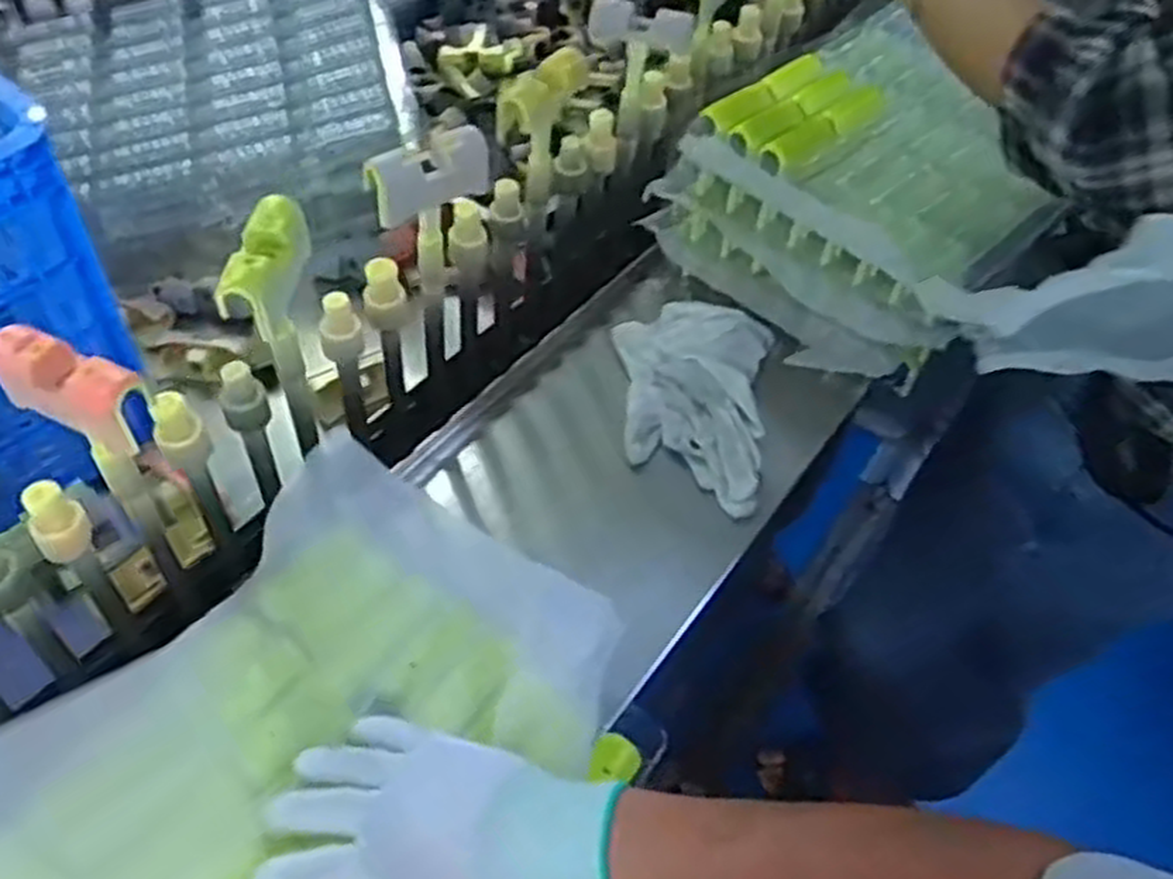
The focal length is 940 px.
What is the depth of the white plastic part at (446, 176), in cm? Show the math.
Edge pixels: (366, 186), (487, 144)
Physical span ~ 7.6 cm
Span in the image = sqrt((487 - 366)**2 + (186 - 144)**2) = 128 px
Depth = focal length * physical span / span in the image = 940 * 7.6 / 128 = 55.8 cm
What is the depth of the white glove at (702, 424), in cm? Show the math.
Edge pixels: (729, 307), (729, 517)
Physical span ~ 17.3 cm
Span in the image = 517 - 307 = 210 px
Depth = focal length * physical span / span in the image = 940 * 17.3 / 210 = 77.4 cm
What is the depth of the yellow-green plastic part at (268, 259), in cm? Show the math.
Edge pixels: (295, 200), (263, 341)
Physical span ~ 8.0 cm
Span in the image = sqrt((295 - 263)**2 + (341 - 200)**2) = 145 px
Depth = focal length * physical span / span in the image = 940 * 8.0 / 145 = 51.9 cm
